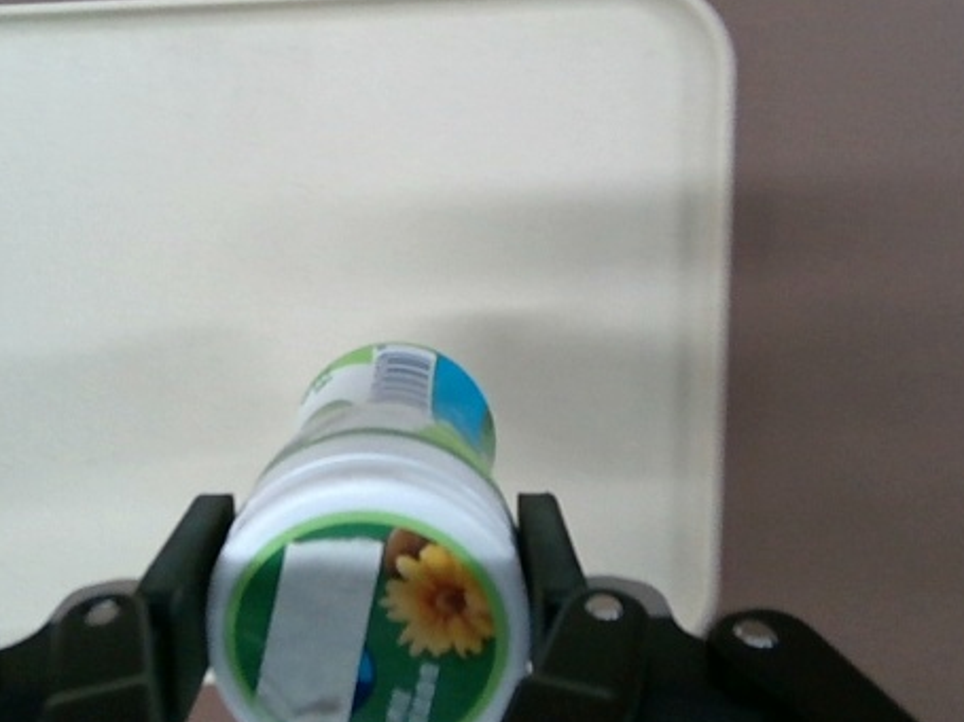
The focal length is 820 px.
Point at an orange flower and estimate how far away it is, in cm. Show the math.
Location: (441, 602)
Edges: (412, 556), (459, 655)
Size in pixels = √((459 - 412)² + (655 - 556)²) = 110 px
True size ≈ 1.8 cm
Distance = focal length · true size / size in pixels = 820 · 1.8 / 110 = 13.4 cm
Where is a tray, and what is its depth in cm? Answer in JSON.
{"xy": [64, 246], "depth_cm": 30.5}
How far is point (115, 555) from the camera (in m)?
0.331
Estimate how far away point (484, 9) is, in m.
0.288
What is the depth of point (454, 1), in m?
0.288
